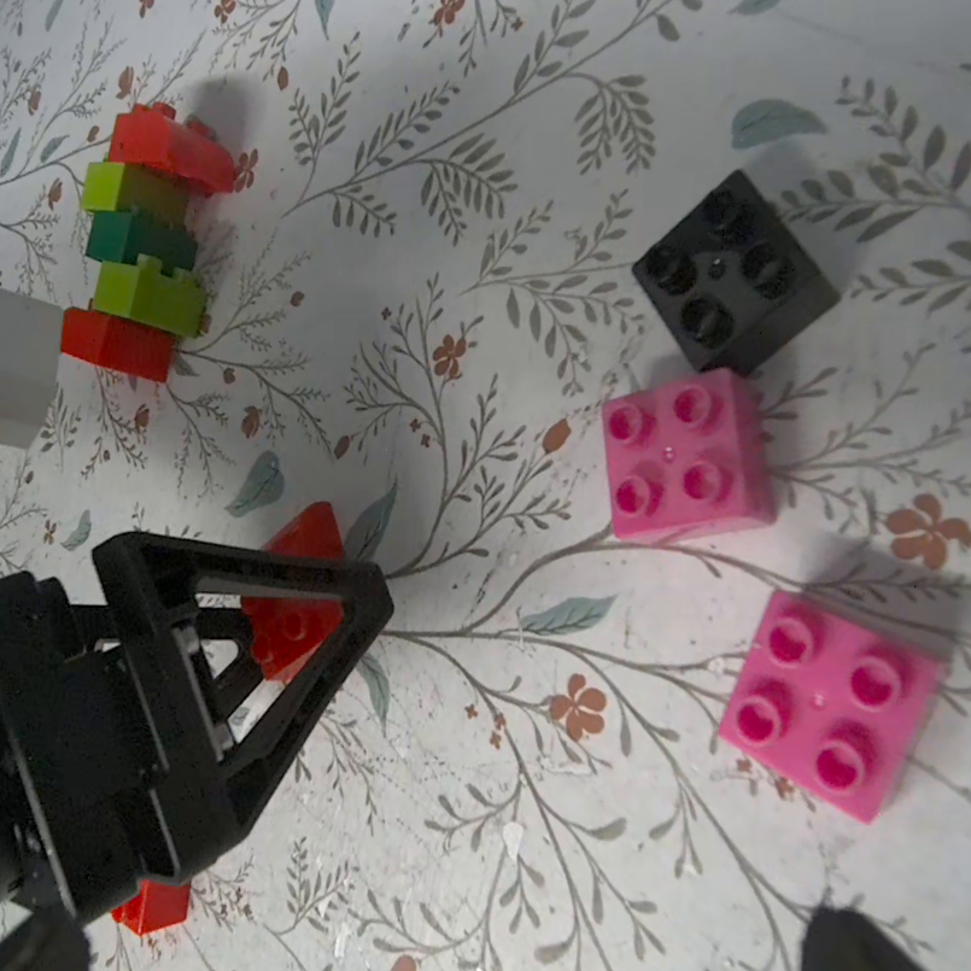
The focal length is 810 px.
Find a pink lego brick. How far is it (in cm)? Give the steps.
Position in the image: (830, 701)
Endpoints: (793, 780), (863, 627)
Apparent size = √((863 − 793)² + (780 − 627)²) = 168 px
True size ≈ 3.1 cm
Distance from the camera = focal length × true size ÷ apparent size = 810 × 3.1 ÷ 168 = 14.9 cm
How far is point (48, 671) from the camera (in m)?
0.164
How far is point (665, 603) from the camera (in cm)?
20.3
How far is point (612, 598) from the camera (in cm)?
21.2
